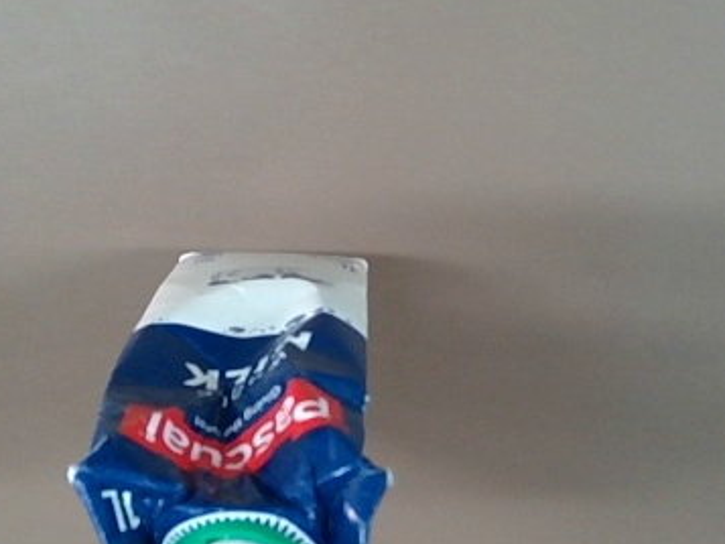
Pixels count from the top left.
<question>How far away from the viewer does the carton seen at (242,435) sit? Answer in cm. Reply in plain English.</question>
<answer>The z-distance from the camera to the carton seen at (242,435) is 15.9 cm.</answer>
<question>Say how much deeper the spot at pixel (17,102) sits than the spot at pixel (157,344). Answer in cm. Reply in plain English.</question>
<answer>How much farther the spot at pixel (17,102) is than the spot at pixel (157,344) from the camera: 15.7 cm.</answer>
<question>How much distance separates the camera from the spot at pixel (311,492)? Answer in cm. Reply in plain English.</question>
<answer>The z-distance from the camera to the spot at pixel (311,492) is 14.4 cm.</answer>
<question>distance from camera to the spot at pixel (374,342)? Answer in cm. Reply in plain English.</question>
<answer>From the viewpoint of this photo, the spot at pixel (374,342) is 38.1 cm away.</answer>
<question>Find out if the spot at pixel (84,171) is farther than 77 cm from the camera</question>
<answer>no</answer>
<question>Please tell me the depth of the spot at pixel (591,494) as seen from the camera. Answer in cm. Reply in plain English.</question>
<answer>From the viewpoint of this photo, the spot at pixel (591,494) is 40.1 cm away.</answer>
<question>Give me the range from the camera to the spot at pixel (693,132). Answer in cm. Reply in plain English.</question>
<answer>From the viewpoint of this photo, the spot at pixel (693,132) is 36.1 cm away.</answer>
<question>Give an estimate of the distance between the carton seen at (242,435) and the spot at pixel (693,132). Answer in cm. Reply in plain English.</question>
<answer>As the crow flies, the carton seen at (242,435) to the spot at pixel (693,132) is 27.9 cm.</answer>
